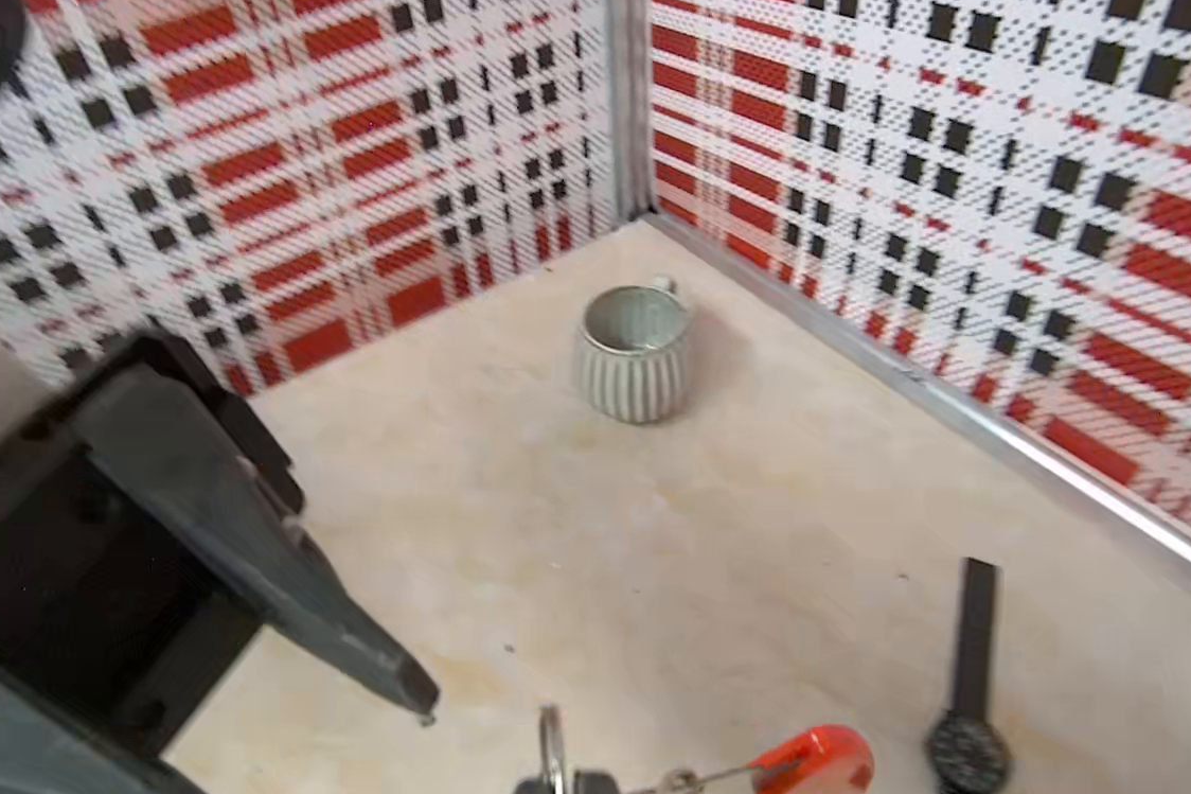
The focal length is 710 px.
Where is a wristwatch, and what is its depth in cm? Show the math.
Position in the image: (964, 744)
Edge pixels: (928, 756), (1008, 752)
Span in the image = sqrt((1008 - 928)**2 + (756 - 752)**2) = 80 px
Physical span ~ 4.2 cm
Depth = focal length * physical span / span in the image = 710 * 4.2 / 80 = 37.3 cm
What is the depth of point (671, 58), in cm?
73.7
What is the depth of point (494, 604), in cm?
49.5
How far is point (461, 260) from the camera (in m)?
0.804
